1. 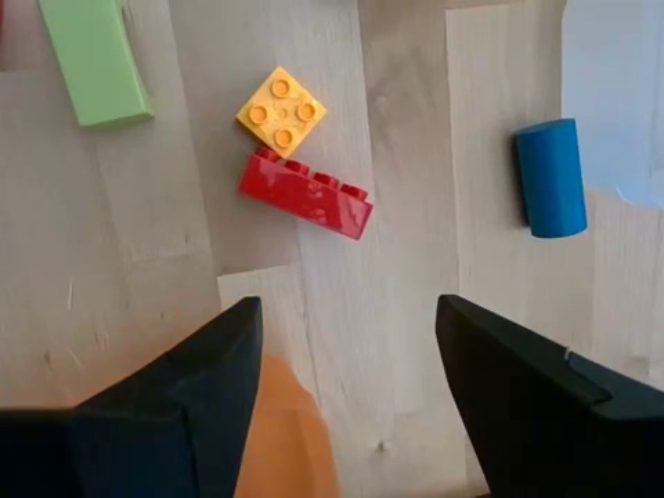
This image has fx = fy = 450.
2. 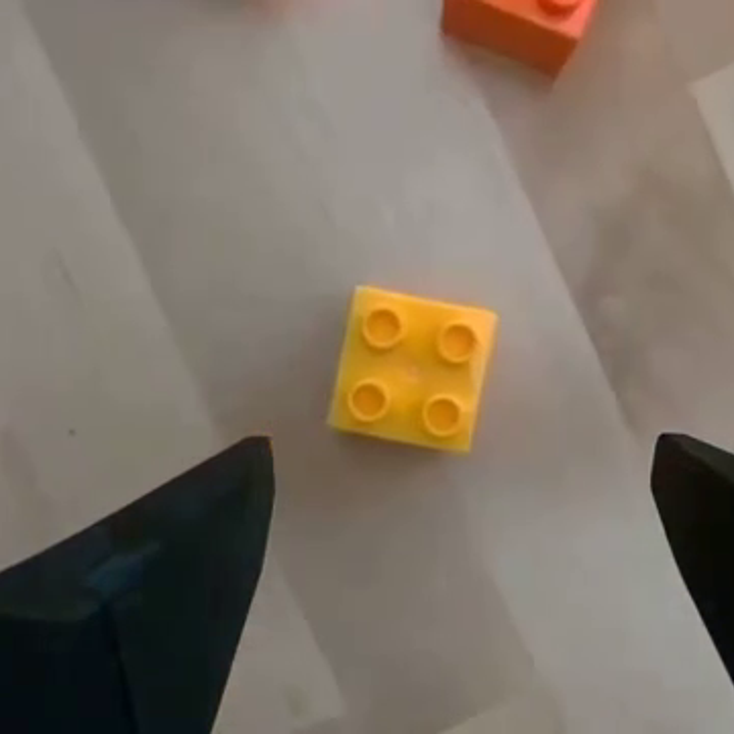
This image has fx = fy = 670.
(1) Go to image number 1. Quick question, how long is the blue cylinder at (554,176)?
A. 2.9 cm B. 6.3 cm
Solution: B.
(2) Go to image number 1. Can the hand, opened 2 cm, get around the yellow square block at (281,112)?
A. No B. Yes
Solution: A.
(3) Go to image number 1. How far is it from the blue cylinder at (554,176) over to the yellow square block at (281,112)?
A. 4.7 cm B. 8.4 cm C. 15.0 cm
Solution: C.
